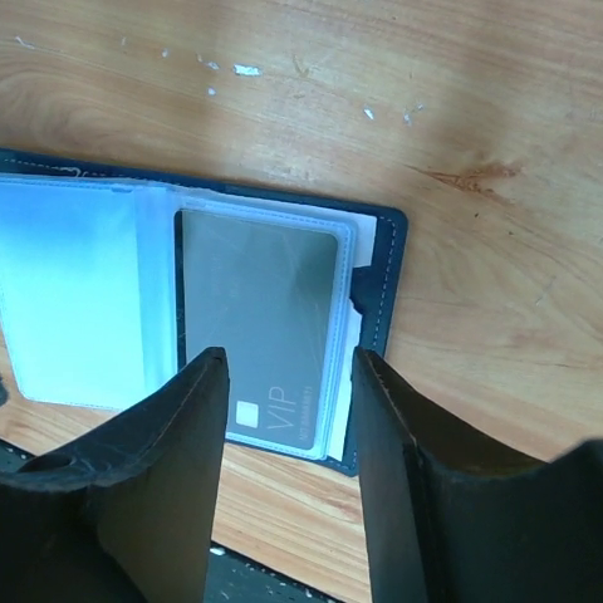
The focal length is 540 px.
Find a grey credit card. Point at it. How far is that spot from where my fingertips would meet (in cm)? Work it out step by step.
Where the fingertips would meet: at (266, 364), depth ~ 14.9 cm
Grey credit card: at (255, 266), depth ~ 17.5 cm
Ahead = object depth - fingertip depth = 17.5 - 14.9 = 2.6 cm
Right of the fingertips ~ -0.5 cm
Down from the fingertips ~ -2.8 cm
Straight-line distance = sqrt(ahead**2 + right**2 + down**2) = sqrt(2.6**2 + (-0.5)**2 + (-2.8)**2) = 3.9 cm
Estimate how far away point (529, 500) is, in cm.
4.3
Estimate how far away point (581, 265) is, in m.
0.152
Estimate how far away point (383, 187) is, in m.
0.160
